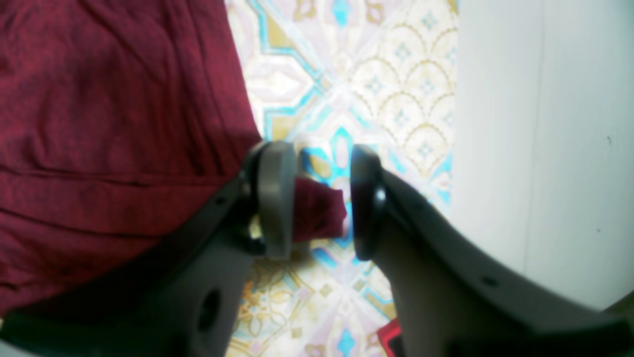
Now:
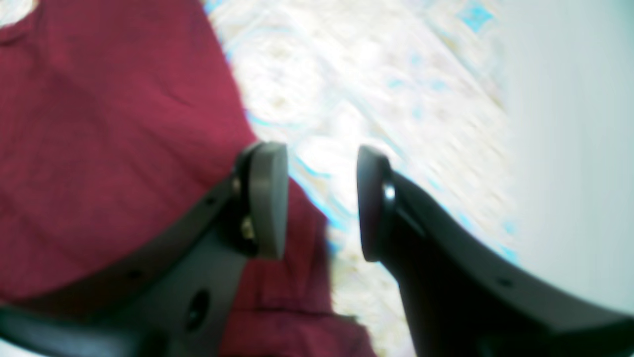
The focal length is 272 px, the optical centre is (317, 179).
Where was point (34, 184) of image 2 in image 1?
out of view
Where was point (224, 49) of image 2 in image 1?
out of view
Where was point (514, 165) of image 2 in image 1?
[462, 97]
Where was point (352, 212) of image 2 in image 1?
hidden
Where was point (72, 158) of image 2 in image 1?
out of view
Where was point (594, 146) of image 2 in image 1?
[546, 71]
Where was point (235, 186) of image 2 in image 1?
on the gripper
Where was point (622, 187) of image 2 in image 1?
[566, 120]
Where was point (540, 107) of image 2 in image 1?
[496, 18]
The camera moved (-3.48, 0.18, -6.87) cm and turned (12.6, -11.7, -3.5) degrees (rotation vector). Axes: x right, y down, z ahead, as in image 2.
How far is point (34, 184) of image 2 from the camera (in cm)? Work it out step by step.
In image 1: out of view, so can't triangulate
Estimated depth ≈ 20.9 cm
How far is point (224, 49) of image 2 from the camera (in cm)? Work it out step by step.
In image 1: out of view, so can't triangulate
Estimated depth ≈ 23.0 cm
